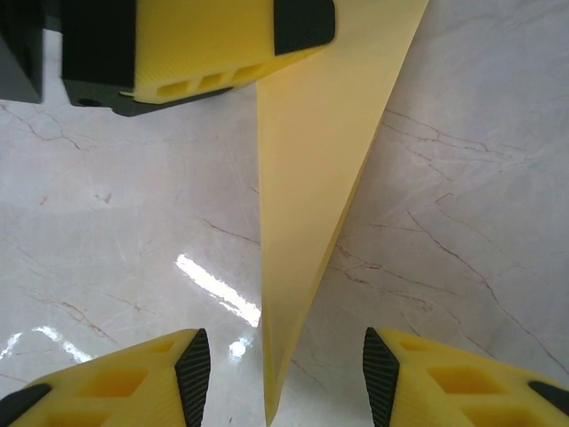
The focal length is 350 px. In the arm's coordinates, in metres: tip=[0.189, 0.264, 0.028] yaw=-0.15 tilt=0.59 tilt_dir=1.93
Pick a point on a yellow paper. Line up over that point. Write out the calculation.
Yellow paper: pixel (323, 104)
Going straight down, the gripper lands at: (305, 327)
Offset right in the image ≈ 0.008 m
Offset up in the image ≈ 0.070 m
Image right, in the arm's axes = (cos(yaw), sin(yaw)) = (cos(-0.15), sin(-0.15)) = (0.989, -0.149)
Image up, in the arm's axes = (-sin(yaw), cos(yaw)) = (0.149, 0.989)
Move = offset right · image right + offset up · image up = 0.008 · (0.989, -0.149) + 0.070 · (0.149, 0.989) = (0.018, 0.068) m
Goal = tip + move = (0.189, 0.264) + (0.018, 0.068) = (0.207, 0.332) m
Distance to move = √(0.018² + 0.068²) = 0.070 m
Lined up already (within 0.02 m)? 0.070 ≥ 0.02, so no
